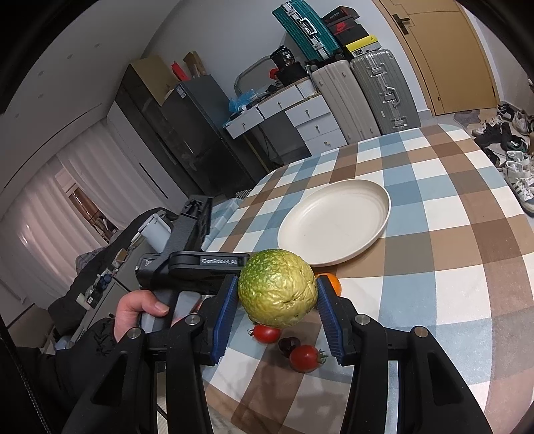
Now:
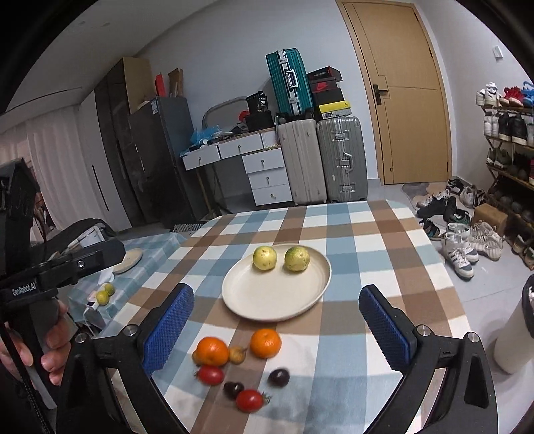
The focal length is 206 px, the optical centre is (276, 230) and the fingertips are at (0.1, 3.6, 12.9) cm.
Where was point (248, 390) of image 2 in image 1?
[304, 346]
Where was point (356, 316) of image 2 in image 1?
[422, 252]
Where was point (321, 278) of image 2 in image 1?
[381, 210]
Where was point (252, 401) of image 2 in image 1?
[307, 359]
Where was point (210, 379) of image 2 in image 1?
[265, 337]
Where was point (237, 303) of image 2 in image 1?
[294, 251]
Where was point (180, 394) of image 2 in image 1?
[236, 356]
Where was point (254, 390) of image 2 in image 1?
[311, 346]
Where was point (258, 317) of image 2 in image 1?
[316, 262]
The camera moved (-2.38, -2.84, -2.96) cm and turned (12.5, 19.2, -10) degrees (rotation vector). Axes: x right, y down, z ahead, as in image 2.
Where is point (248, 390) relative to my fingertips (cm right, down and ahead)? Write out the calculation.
Same point in image 1: (304, 346)
Lens distortion: too large to triangulate
Estimated depth: about 18.8 cm
Right of the camera: about -3.3 cm
Down from the camera: about 19.0 cm
Offset = (right, down, depth) - fingertips = (-3.3, 19.0, 18.8) - (0.1, 3.6, 12.9) = (-3.4, 15.4, 5.9) cm
Would the fingertips close on that exact spot? no
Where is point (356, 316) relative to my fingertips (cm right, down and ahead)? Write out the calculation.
Same point in image 1: (422, 252)
Lens distortion: too large to triangulate
Estimated depth: about 28.0 cm
Right of the camera: about 12.3 cm
Down from the camera: about 13.3 cm
Offset = (right, down, depth) - fingertips = (12.3, 13.3, 28.0) - (0.1, 3.6, 12.9) = (12.2, 9.7, 15.1) cm
Would the fingertips close on that exact spot? no
